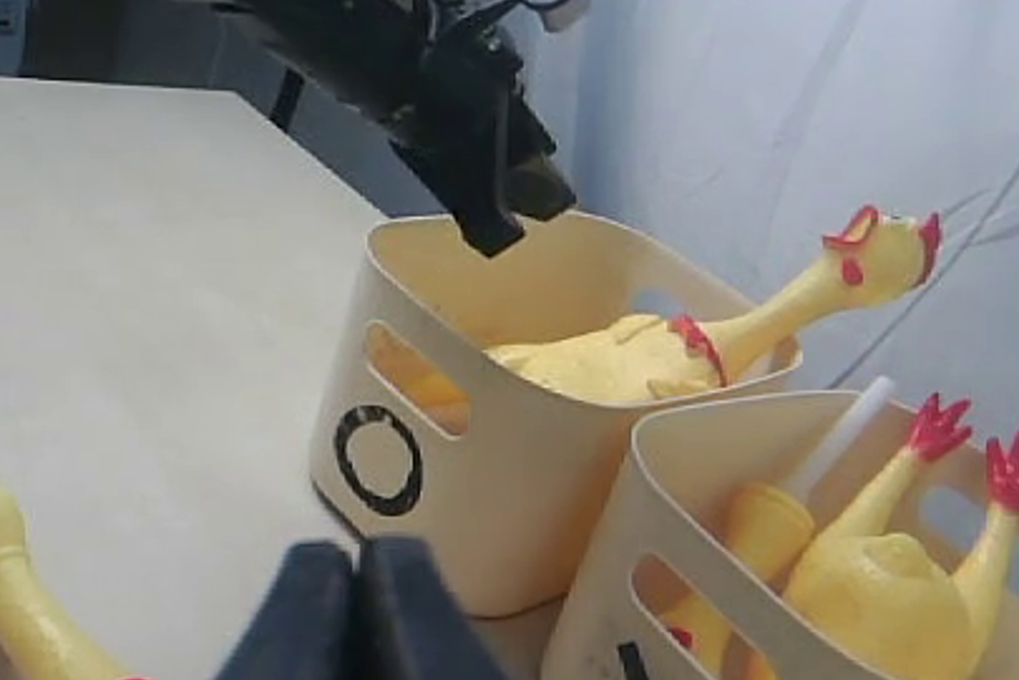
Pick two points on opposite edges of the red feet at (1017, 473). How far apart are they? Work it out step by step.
Physical span ≈ 4.1 cm
Edges: (1017, 434), (1017, 512)
Apparent span = 512 − 434 = 78 px
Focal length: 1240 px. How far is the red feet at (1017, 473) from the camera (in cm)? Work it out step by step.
Depth = focal length × physical span / apparent span = 1240 × 4.1 / 78 = 65.2 cm
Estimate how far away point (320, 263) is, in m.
0.93
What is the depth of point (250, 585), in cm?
59.6
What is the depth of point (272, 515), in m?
0.65
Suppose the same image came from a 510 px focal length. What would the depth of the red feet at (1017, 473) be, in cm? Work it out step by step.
Depth = focal length × physical span / apparent span = 510 × 4.1 / 78 = 26.8 cm
